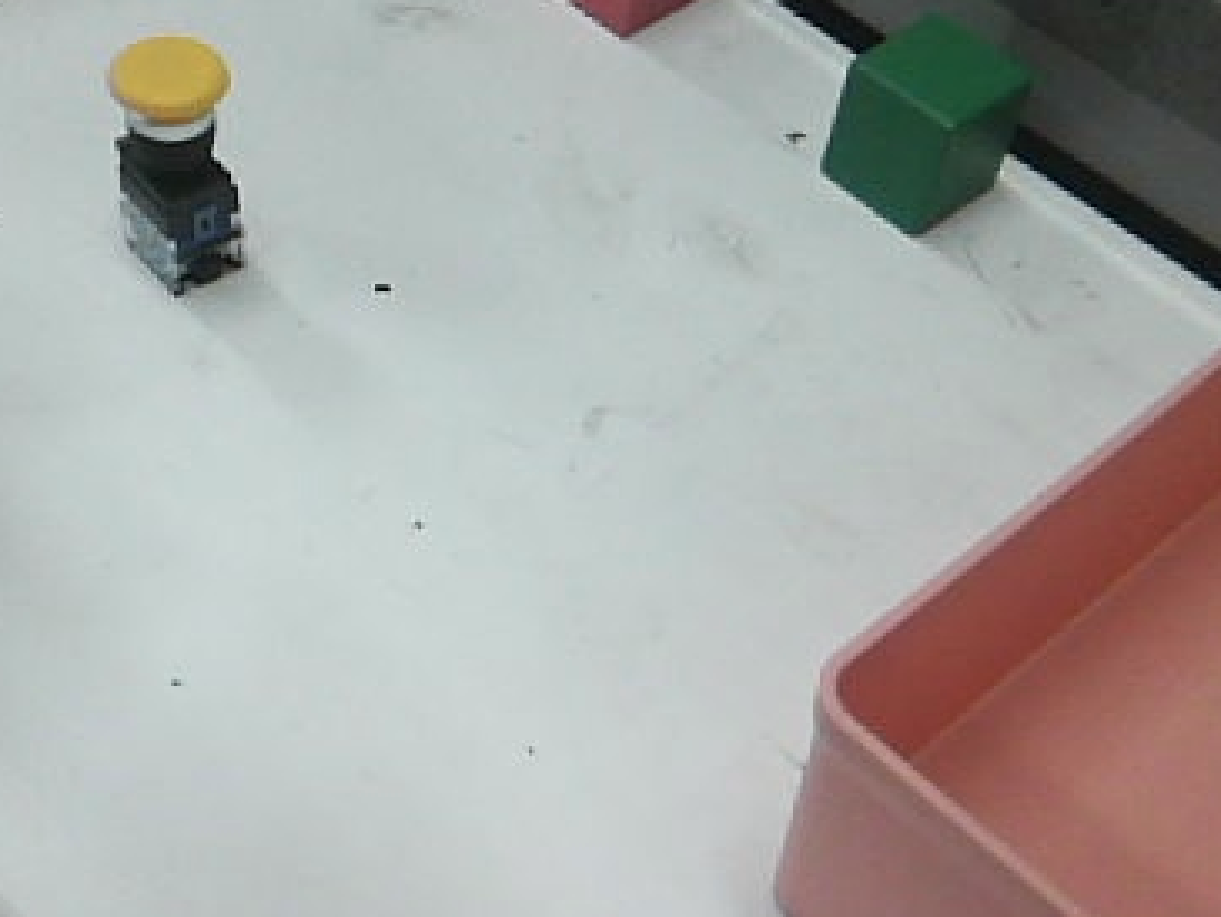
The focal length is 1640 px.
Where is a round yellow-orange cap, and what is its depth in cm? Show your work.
Position in the image: (165, 78)
Edges: (112, 81), (229, 81)
Size in the image = 229 - 112 = 117 px
Real size ≈ 3.6 cm
Depth = focal length · real size / size in the image = 1640 · 3.6 / 117 = 50.5 cm
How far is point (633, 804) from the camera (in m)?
0.475
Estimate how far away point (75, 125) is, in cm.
61.8
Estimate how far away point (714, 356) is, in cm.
57.5
